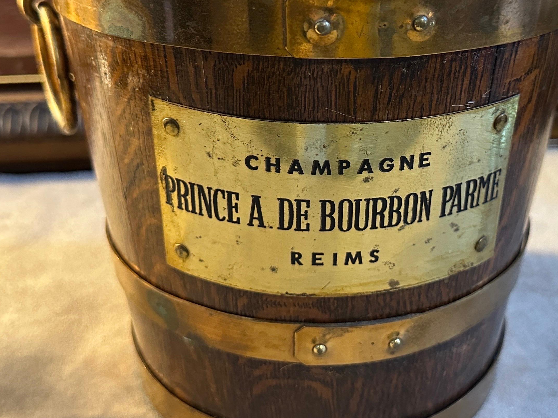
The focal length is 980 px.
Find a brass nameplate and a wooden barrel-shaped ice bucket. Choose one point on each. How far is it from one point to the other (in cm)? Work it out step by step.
Brass nameplate: pixel (329, 199), depth ≈ 35.2 cm
Wooden barrel-shaped ice bucket: pixel (312, 97), depth ≈ 33.3 cm
Offset in the image plane ≈ 3.6 cm
Depth offset = 35.2 − 33.3 = 1.9 cm
Straight-line distance = √(offset in the image plane² + depth offset²) = √(3.6² + 1.9²) = 4.1 cm
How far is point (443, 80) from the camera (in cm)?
33.8
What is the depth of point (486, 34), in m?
0.334
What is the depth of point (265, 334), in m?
0.385
